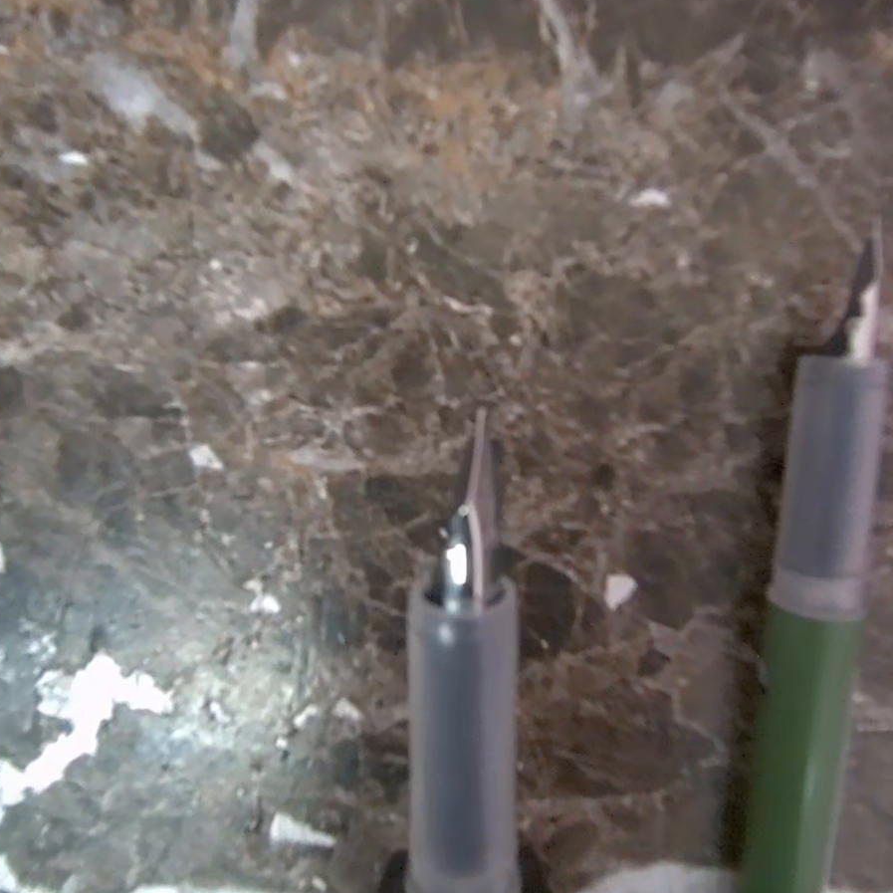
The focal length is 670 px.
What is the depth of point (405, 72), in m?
0.088
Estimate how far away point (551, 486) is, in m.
0.095
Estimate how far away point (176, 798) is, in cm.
10.3
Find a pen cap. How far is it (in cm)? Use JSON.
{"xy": [837, 415], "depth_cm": 8.4}
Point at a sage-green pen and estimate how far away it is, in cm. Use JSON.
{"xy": [817, 589], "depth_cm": 8.7}
